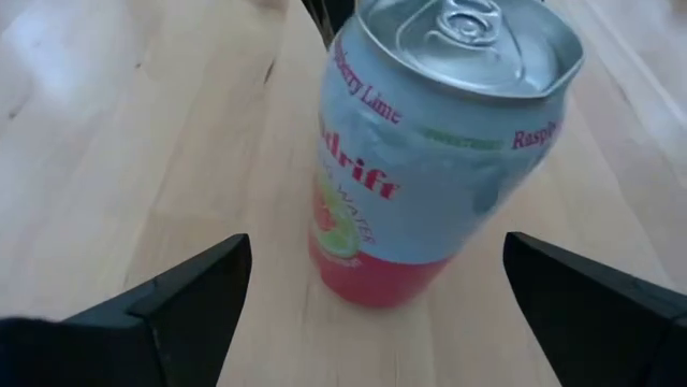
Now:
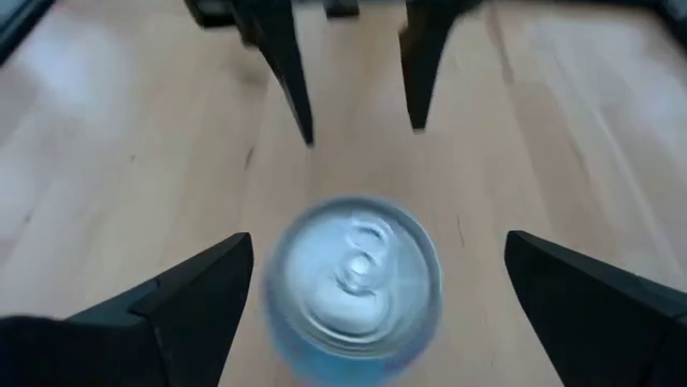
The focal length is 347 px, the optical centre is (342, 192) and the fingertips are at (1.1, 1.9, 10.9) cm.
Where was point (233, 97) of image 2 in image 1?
[250, 18]
